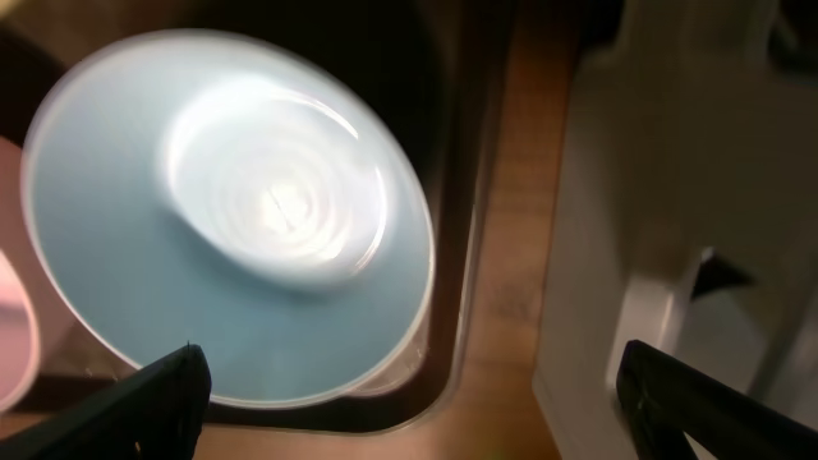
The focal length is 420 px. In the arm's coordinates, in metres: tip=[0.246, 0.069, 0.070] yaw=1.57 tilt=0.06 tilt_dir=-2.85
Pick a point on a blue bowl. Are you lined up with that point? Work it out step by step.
Blue bowl: at (157, 293)
Spot straight below the gripper: (407, 289)
Gap right in the image ~ -0.093 m
Gap up in the image ~ -0.011 m
Image right, in the arm's axes = (cos(yaw), sin(yaw)) = (cos(1.57), sin(1.57)) = (0.001, 1.000)
Image up, in the arm's axes = (-sin(yaw), cos(yaw)) = (-1.000, 0.001)
Move = gap right * image right + gap up * image up = -0.093 * (0.001, 1.000) + (-0.011) * (-1.000, 0.001) = (0.011, -0.093) m
Goal = tip + move = (0.246, 0.069) + (0.011, -0.093) = (0.257, -0.024) m
Length of the move = sqrt(0.011**2 + (-0.093)**2) = 0.094 m
Lined up (within 0.02 m)? 0.094 >= 0.02, so no
